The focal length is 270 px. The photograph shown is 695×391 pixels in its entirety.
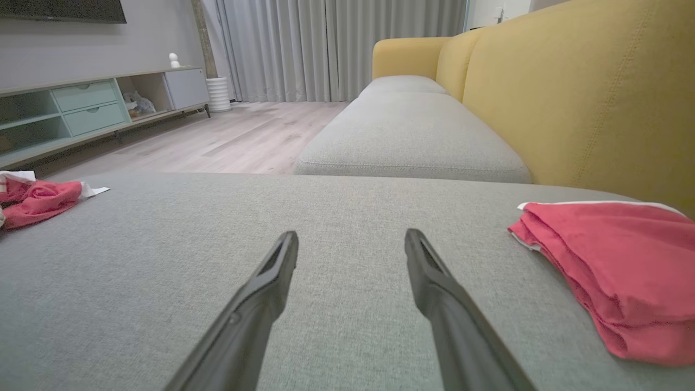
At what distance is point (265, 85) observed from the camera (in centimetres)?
358.5

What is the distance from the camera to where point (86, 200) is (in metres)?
0.388

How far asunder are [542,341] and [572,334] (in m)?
0.025

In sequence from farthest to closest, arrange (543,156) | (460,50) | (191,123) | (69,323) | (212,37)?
(212,37), (191,123), (460,50), (543,156), (69,323)

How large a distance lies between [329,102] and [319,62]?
0.490 metres

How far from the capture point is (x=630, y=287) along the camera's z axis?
0.173 metres

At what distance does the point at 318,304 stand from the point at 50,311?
0.742 ft

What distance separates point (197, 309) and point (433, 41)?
2.842 m

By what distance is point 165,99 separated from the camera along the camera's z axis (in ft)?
7.666

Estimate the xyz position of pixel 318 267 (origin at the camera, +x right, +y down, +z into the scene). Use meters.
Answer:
(-0.026, 0.045, 0.238)

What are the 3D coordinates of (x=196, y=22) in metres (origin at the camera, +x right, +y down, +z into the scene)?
(-1.599, -2.059, 2.740)

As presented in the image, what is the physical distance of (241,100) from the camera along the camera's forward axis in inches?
147.10

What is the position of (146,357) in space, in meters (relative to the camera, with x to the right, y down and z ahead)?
(-0.138, 0.096, 0.178)

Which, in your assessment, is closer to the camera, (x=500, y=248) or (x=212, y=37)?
(x=500, y=248)

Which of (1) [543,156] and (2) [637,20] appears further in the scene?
(1) [543,156]

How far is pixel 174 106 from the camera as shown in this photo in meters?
2.371

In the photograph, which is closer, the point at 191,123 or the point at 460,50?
the point at 460,50

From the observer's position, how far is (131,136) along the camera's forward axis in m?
2.274

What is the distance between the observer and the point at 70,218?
0.338m

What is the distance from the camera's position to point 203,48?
2.858m

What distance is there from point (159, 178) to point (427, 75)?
2574 mm

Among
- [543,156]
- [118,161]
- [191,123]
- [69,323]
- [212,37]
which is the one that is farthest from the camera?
[212,37]

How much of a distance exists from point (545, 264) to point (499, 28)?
1.171 meters
